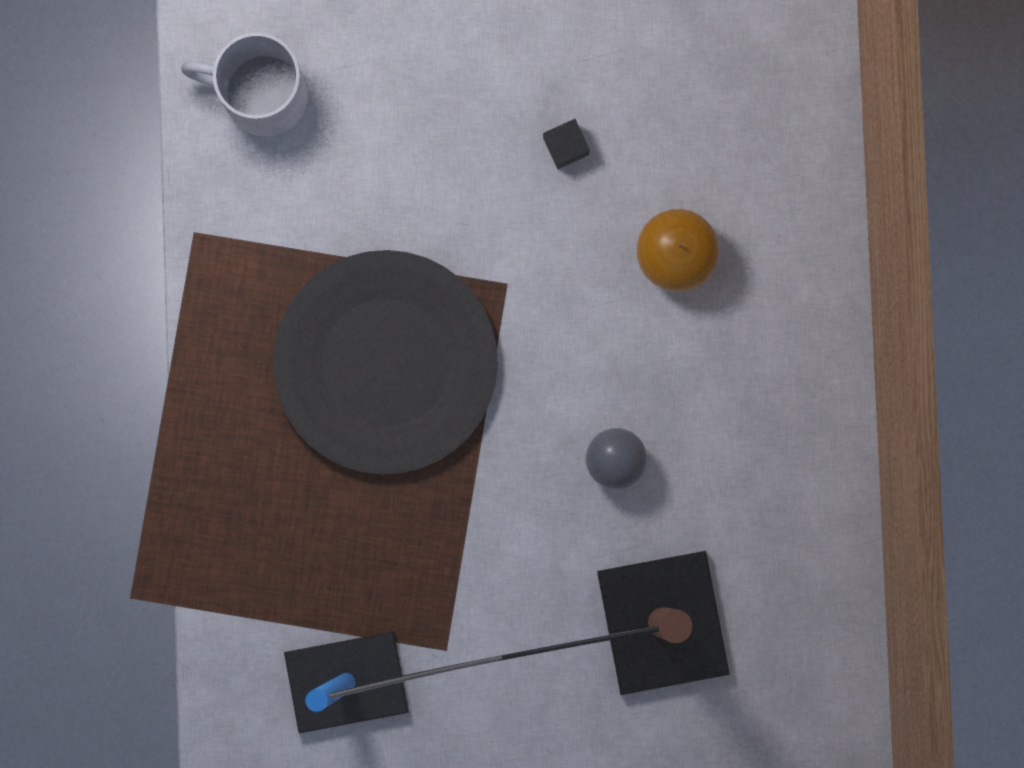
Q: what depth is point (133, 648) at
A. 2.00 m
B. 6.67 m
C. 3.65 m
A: C
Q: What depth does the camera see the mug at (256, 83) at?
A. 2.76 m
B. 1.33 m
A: A
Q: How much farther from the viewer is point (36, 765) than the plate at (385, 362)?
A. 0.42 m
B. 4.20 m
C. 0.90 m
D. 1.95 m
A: C
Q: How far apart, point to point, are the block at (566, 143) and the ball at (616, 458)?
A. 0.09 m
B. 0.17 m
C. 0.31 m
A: C
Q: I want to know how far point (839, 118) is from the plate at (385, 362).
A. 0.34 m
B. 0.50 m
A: B
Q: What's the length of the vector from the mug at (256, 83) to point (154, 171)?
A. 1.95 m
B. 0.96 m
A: B
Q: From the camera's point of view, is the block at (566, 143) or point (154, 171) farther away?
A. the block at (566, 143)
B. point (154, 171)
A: B
